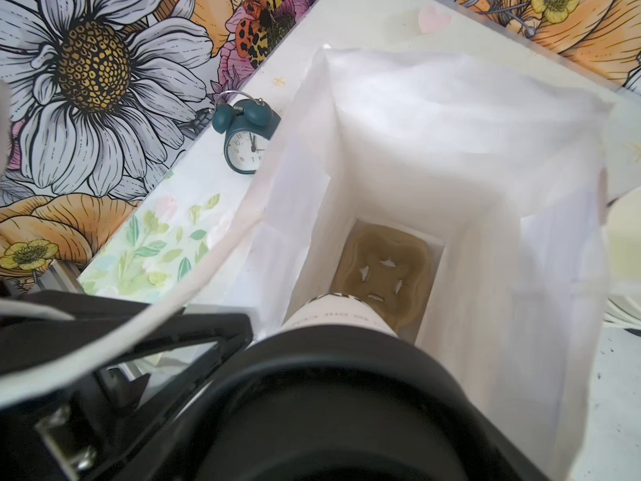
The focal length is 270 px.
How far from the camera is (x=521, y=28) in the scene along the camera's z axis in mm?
392

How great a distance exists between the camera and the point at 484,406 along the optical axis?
142 mm

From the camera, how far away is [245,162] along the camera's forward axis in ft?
1.313

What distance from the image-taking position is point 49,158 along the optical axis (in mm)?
379

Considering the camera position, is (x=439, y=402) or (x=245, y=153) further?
(x=245, y=153)

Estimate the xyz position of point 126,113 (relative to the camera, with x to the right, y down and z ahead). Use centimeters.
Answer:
(-28.3, -17.3, 41.4)

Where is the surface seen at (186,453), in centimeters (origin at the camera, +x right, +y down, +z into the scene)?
(-3.5, 5.3, 7.1)

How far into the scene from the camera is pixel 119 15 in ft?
1.157

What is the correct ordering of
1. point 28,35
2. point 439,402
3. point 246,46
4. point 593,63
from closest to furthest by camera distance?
point 439,402 < point 28,35 < point 593,63 < point 246,46

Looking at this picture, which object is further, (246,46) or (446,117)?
(246,46)

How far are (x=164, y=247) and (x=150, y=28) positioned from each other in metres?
0.279

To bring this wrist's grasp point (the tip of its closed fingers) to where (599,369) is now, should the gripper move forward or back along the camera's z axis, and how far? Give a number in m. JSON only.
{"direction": "forward", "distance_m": 0.188}

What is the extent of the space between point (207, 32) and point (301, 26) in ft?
0.515

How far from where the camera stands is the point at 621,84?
0.351 meters

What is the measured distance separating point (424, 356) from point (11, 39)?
47.5 cm

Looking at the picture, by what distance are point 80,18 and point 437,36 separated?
1.546 feet

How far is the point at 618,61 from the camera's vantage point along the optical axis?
1.111ft

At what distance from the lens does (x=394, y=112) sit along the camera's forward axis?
0.140m

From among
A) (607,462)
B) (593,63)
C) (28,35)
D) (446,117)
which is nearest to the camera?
(446,117)

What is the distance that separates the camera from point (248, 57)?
497 mm

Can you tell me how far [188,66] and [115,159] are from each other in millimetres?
177

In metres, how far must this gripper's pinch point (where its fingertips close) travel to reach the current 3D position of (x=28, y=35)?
0.462

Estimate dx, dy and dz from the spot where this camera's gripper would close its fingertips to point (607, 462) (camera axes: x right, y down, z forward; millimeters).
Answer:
(298, 163, 168)

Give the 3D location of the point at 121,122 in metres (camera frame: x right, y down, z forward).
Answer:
(-0.292, -0.161, 0.417)

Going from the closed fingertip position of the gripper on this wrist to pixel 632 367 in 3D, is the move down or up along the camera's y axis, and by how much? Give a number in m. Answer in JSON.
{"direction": "down", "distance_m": 0.075}

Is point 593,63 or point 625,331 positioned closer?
point 625,331

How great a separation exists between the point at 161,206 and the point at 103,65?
17.7 centimetres
